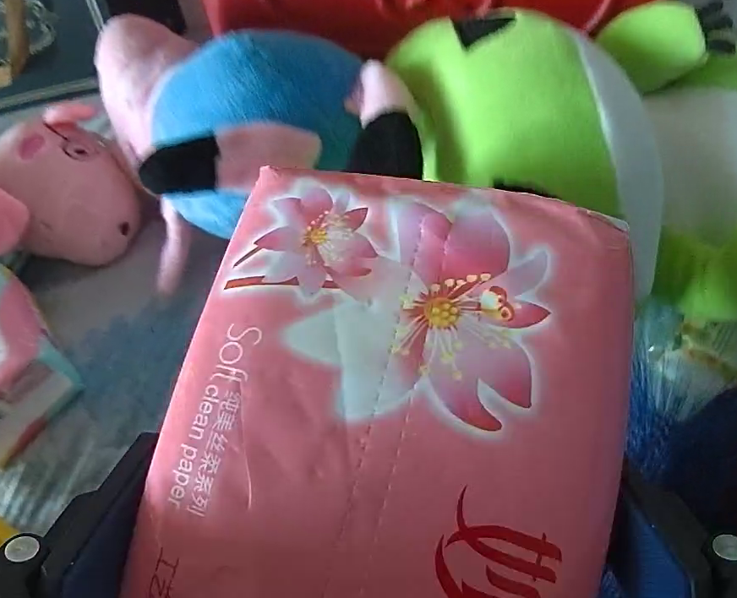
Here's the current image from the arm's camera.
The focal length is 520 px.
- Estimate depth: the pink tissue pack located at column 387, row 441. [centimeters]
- 9 cm.
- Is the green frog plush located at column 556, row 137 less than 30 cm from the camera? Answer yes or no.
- Yes.
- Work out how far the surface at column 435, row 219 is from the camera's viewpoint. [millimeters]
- 105 mm.
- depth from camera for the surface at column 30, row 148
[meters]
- 0.26 m.
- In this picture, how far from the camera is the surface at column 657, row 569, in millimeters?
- 69 mm.
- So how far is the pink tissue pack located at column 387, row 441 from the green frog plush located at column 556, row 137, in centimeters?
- 12 cm.
